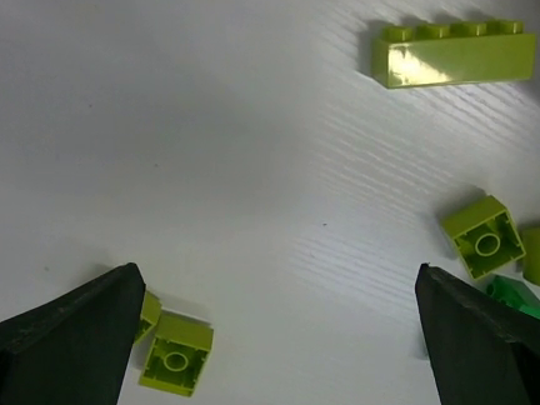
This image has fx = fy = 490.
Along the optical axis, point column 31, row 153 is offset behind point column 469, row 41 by 4.7 centimeters.
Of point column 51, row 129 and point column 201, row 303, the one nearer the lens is point column 51, row 129.
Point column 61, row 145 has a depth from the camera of 24.3 centimeters.
